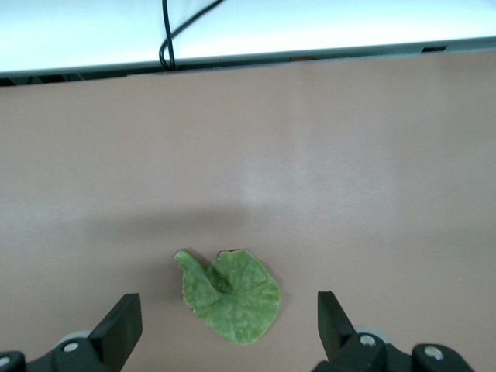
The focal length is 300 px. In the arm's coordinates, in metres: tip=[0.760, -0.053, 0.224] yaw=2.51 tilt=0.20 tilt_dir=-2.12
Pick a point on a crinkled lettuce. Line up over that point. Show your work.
Crinkled lettuce: at (233, 294)
Going straight down, the gripper lands at: (243, 249)
Error right in the image ≈ -0.014 m
Error up in the image ≈ -0.056 m
Image right, in the arm's axes = (cos(yaw), sin(yaw)) = (cos(2.51), sin(2.51)) = (-0.807, 0.590)
Image up, in the arm's axes = (-sin(yaw), cos(yaw)) = (-0.590, -0.807)
Move = error right × image right + error up × image up = -0.014 × (-0.807, 0.590) + (-0.056) × (-0.590, -0.807) = (0.044, 0.037) m
New position = tip + move = (0.760, -0.053) + (0.044, 0.037) = (0.804, -0.016) m
Length of the move = √(0.044² + 0.037²) = 0.057 m
Already lined up (within 0.02 m)? 0.057 ≥ 0.02, so no
